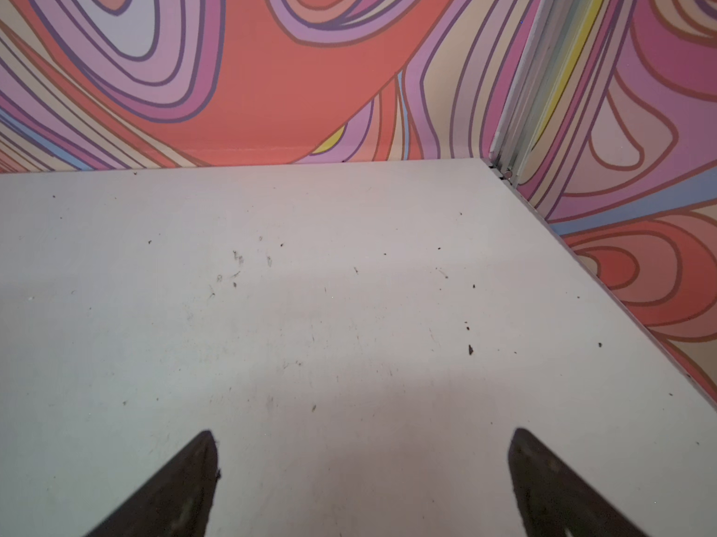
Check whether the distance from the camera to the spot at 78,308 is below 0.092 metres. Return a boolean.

false

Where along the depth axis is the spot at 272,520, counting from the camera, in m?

The spot at 272,520 sits about 0.145 metres away.

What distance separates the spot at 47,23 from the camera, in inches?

It's 11.8 inches away.

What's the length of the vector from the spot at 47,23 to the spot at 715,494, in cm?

Roughly 60.4 centimetres in a straight line.

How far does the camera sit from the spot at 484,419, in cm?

Looks like 18.3 centimetres.

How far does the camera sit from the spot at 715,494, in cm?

It's about 16.3 centimetres away.

